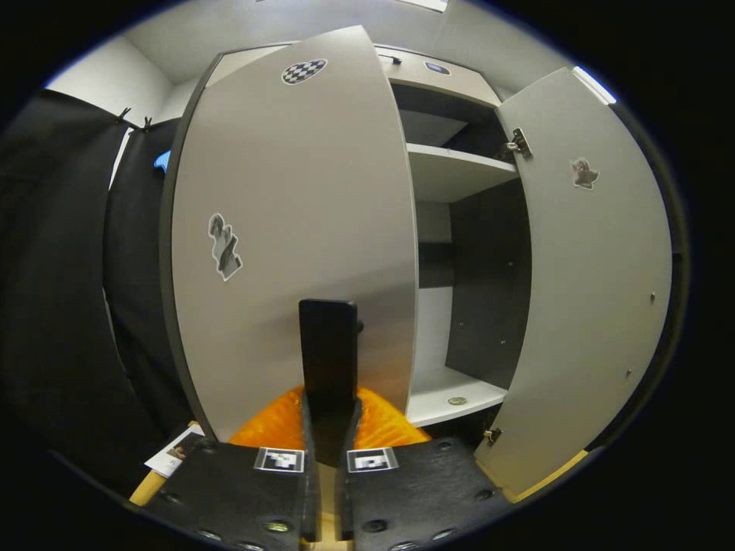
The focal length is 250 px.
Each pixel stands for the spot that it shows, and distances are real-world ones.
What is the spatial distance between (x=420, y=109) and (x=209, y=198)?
0.378m

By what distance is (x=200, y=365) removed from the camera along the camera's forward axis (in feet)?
0.649

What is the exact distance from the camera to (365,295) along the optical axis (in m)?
0.171

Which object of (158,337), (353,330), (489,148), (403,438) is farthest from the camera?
(158,337)

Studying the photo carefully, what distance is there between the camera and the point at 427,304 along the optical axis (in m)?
0.540

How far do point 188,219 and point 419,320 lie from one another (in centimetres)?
49.2

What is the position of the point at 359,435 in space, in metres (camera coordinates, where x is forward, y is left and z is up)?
(0.083, 0.000, -0.077)

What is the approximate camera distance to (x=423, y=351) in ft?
1.787

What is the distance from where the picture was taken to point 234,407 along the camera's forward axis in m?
0.199

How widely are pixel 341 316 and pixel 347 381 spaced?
0.040 metres

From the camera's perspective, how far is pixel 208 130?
0.578ft

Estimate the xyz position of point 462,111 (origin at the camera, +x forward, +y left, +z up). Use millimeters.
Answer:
(318, -185, 327)

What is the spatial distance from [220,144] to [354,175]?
0.146 m

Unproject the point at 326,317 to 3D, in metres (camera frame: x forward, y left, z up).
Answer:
(0.117, 0.020, -0.023)

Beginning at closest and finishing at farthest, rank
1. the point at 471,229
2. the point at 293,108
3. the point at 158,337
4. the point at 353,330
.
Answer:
the point at 353,330
the point at 293,108
the point at 471,229
the point at 158,337

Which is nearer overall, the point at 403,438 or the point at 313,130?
the point at 403,438

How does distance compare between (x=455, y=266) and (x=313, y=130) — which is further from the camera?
(x=455, y=266)

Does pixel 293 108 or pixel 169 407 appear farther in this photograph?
pixel 169 407

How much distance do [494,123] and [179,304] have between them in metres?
0.542

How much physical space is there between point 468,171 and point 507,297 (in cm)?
23.5

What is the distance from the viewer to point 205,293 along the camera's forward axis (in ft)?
0.617

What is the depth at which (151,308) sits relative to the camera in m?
0.520

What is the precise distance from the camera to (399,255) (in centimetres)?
16.9
